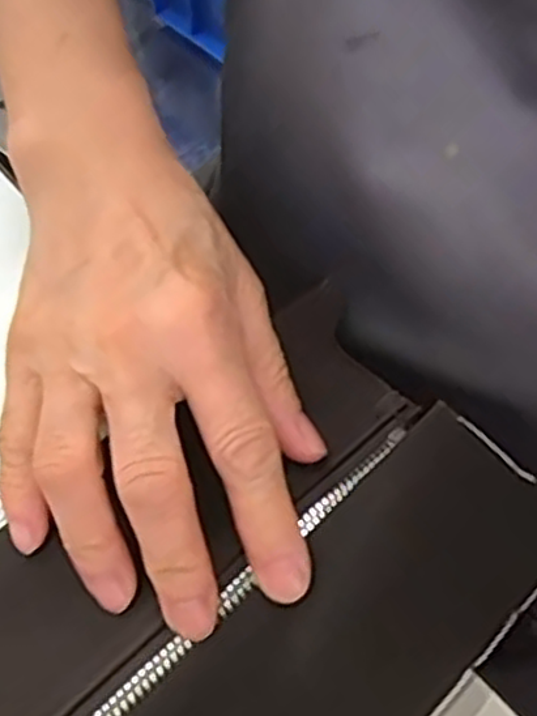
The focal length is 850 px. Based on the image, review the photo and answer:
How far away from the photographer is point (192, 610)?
0.23 metres

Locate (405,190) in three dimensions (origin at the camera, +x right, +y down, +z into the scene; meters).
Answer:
(0.038, -0.047, 0.240)

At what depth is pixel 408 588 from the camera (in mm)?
244

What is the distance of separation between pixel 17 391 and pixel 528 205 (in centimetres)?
14.8

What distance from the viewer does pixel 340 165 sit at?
0.26 meters

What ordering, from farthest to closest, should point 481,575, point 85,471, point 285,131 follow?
point 285,131 → point 481,575 → point 85,471

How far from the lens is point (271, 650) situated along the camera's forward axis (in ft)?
0.78

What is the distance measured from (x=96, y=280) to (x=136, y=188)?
35 millimetres

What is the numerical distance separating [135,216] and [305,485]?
3.68 inches

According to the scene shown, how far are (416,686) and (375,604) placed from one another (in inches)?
0.85

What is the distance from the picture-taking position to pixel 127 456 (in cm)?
21.8

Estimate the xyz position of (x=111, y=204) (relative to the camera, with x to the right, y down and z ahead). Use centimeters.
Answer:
(-4.7, -4.6, 24.8)

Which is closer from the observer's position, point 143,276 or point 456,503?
point 143,276

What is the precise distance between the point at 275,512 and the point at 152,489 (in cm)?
3.7

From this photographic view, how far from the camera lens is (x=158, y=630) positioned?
9.41 inches

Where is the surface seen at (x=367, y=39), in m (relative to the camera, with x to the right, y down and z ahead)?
(0.027, -0.087, 0.228)

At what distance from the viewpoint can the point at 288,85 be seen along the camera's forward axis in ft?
0.85

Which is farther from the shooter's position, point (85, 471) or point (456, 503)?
point (456, 503)

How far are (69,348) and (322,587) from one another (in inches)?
3.73

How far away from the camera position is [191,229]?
0.24 m

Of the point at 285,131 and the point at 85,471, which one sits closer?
the point at 85,471

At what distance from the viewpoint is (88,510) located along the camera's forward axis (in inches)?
8.92

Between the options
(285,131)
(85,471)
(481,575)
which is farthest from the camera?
(285,131)
